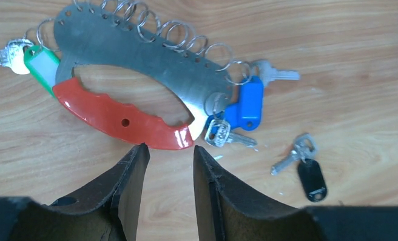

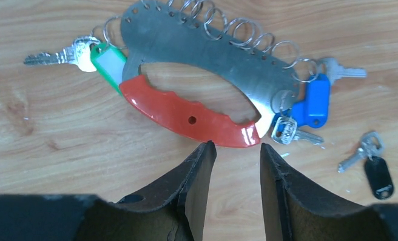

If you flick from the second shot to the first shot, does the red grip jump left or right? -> left
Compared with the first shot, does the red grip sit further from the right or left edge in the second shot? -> left
